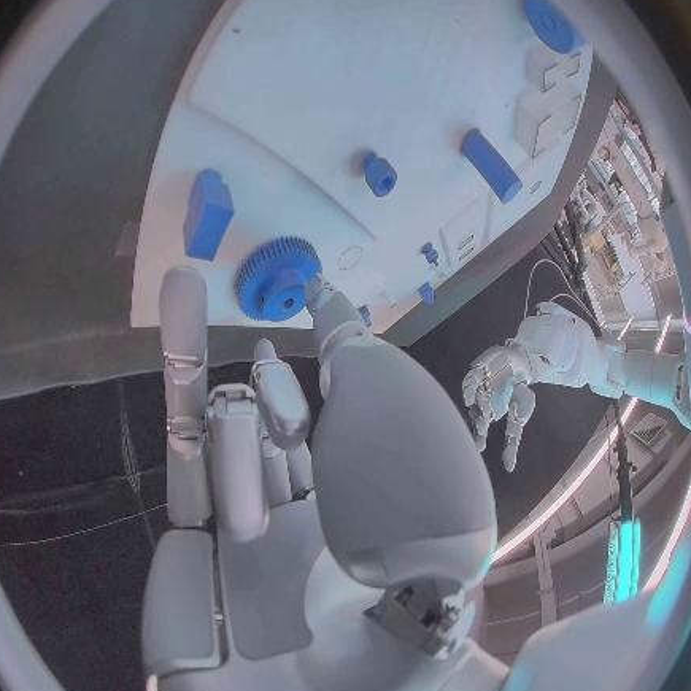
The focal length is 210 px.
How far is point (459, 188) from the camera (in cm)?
12.5
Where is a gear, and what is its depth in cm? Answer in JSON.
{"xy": [278, 283], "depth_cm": 12.1}
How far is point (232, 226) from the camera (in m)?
0.094
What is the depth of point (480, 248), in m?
0.266
